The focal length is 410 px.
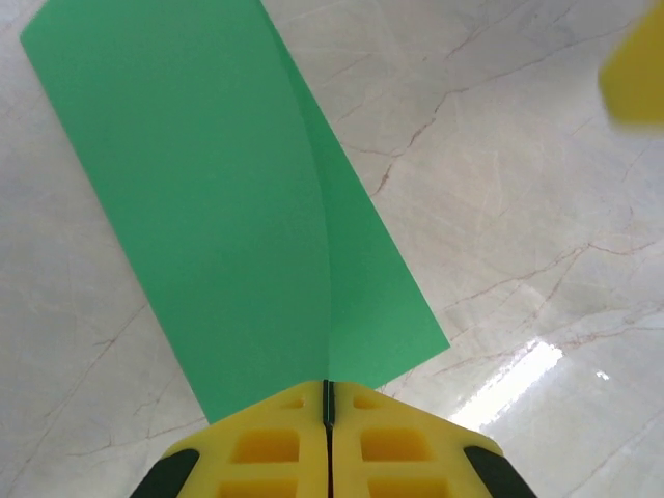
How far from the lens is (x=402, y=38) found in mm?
173

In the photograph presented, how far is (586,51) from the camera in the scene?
0.17 m

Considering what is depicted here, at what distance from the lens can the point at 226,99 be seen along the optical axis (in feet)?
0.55

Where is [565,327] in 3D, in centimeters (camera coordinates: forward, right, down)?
(16.4, 9.8, 3.1)

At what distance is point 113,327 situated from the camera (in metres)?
0.16

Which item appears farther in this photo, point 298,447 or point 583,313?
point 583,313

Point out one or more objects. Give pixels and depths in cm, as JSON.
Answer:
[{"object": "sheet", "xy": [229, 187], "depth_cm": 16.5}]

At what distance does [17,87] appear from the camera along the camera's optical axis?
166 millimetres

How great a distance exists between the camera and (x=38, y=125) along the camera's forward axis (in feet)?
0.54

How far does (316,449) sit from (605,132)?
0.598 ft

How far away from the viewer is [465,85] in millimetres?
172

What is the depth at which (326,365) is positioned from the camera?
6.33 inches

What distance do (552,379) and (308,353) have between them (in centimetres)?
9.9

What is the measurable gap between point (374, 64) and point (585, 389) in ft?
0.52

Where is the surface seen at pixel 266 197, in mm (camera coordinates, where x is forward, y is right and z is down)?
(165, -24, -21)

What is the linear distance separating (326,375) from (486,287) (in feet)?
0.24

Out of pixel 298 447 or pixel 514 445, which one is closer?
pixel 298 447
